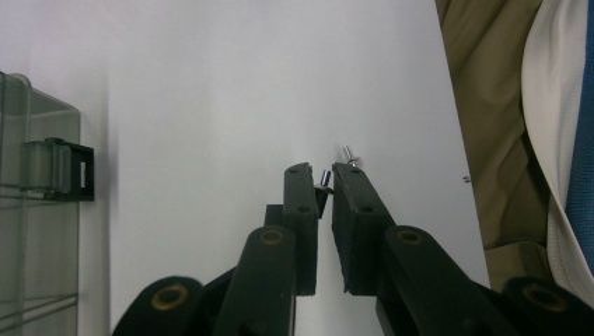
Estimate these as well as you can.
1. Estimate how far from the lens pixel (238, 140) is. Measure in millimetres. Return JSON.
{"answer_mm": 154}
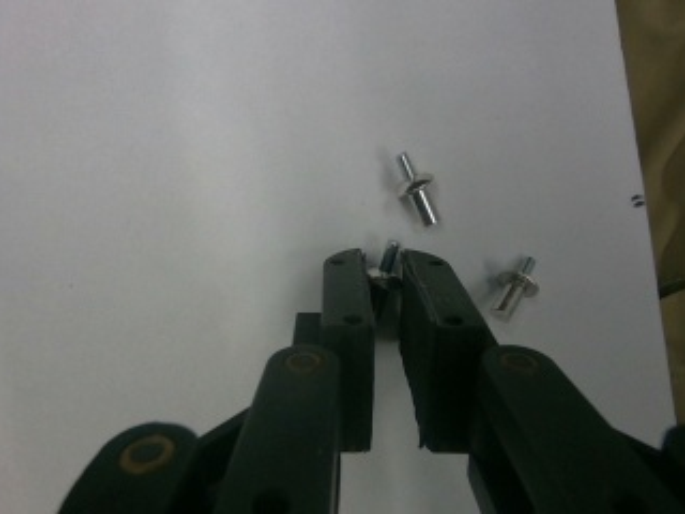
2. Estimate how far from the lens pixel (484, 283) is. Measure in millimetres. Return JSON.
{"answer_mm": 112}
